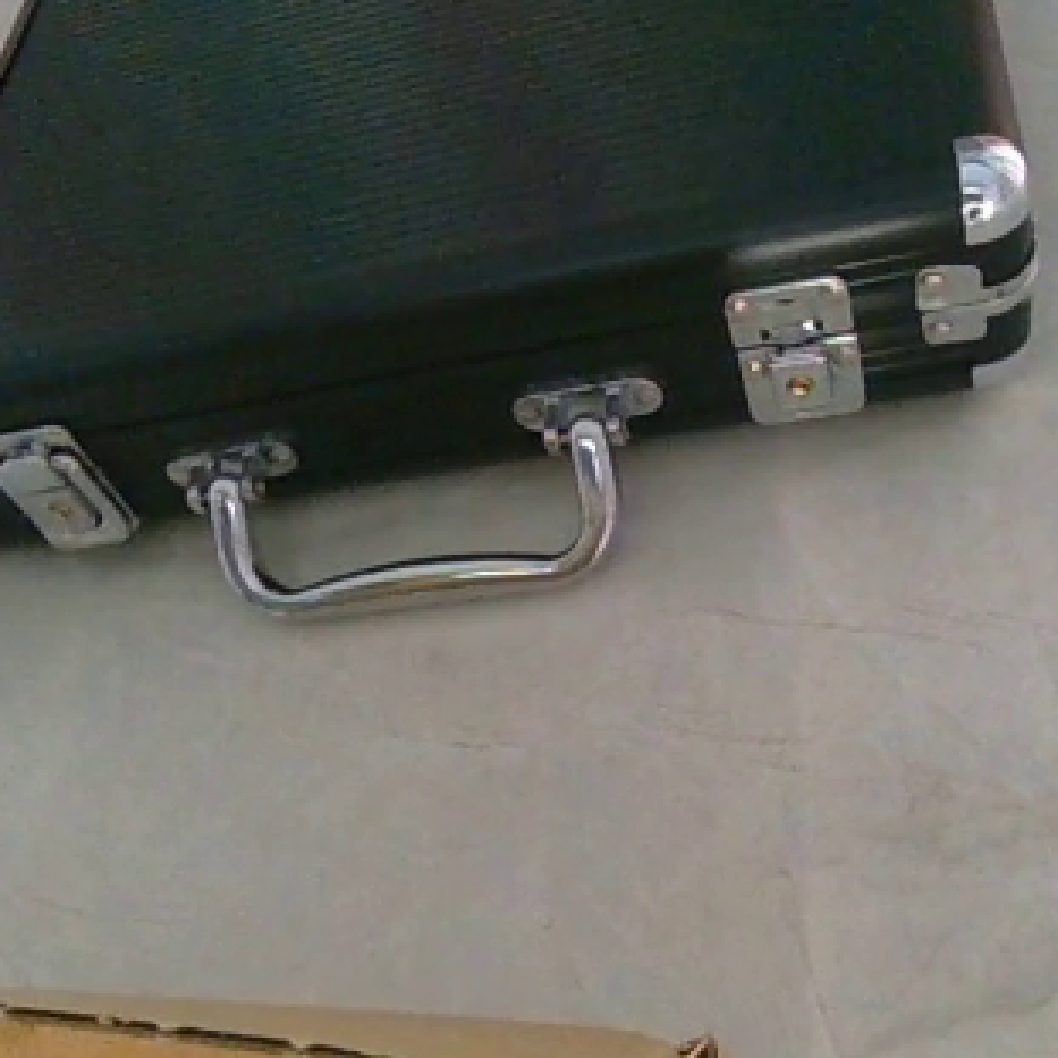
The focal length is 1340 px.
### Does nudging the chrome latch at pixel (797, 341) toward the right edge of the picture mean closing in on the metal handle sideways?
No

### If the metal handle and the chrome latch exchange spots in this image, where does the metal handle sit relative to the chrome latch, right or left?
Right

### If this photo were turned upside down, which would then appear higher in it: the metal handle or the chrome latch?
The metal handle

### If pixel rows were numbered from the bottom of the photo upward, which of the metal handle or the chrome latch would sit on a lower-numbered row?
The metal handle

